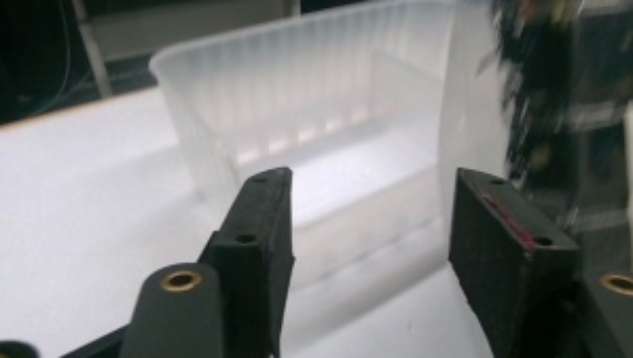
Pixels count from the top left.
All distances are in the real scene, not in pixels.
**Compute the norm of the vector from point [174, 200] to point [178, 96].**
0.092 m

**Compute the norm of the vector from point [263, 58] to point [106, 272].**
0.167 m

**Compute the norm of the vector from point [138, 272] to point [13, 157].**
0.171 m

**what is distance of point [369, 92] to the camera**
0.371 m

